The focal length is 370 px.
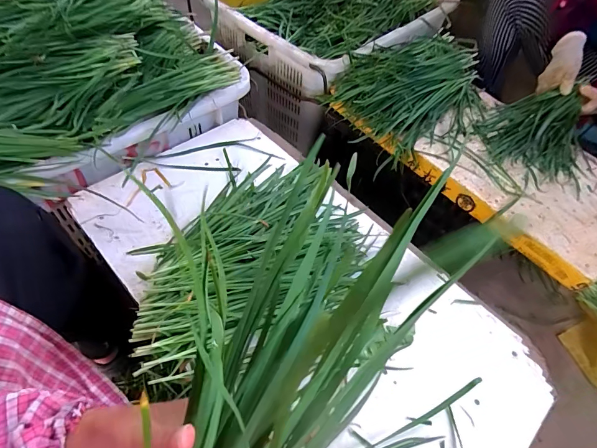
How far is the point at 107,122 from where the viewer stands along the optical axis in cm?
54.9

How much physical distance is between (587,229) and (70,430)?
0.791m

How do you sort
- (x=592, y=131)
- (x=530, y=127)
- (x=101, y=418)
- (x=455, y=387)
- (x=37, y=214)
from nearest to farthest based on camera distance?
(x=101, y=418)
(x=37, y=214)
(x=455, y=387)
(x=530, y=127)
(x=592, y=131)

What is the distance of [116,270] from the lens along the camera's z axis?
53.0 centimetres

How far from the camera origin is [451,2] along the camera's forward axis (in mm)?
1032

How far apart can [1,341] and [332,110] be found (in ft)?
2.263

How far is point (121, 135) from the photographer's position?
0.588 meters

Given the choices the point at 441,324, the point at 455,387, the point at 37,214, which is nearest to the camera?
the point at 37,214

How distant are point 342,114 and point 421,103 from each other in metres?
0.170

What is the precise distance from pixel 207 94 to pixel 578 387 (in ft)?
3.115

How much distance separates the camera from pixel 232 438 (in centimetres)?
21.5

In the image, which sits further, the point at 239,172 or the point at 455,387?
the point at 239,172

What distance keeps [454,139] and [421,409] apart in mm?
542

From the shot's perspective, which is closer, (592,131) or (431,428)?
(431,428)

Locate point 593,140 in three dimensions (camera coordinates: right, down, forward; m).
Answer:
(0.880, -0.247, 1.090)

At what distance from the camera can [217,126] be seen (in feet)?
2.424

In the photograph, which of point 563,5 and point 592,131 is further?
point 592,131

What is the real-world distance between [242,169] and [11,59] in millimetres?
404

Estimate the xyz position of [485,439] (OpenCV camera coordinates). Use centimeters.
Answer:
(23.3, 26.7, 45.4)

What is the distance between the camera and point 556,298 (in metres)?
0.890

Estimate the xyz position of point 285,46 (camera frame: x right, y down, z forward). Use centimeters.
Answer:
(-2.9, -39.9, 82.2)

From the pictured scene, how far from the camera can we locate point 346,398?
22.4cm

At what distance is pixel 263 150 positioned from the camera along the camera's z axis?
2.364 ft
